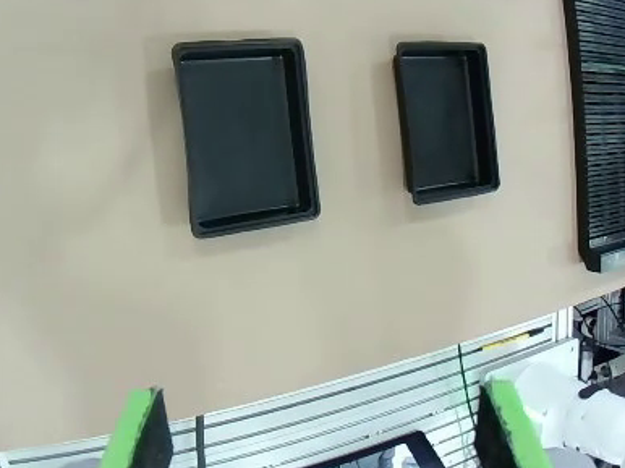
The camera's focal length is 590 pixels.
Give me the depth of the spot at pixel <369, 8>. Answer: 25.5 inches
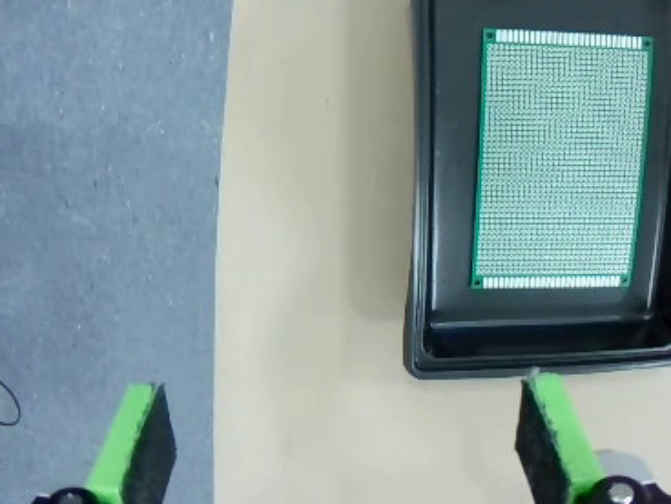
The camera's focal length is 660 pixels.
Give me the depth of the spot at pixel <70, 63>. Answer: 45.3 inches
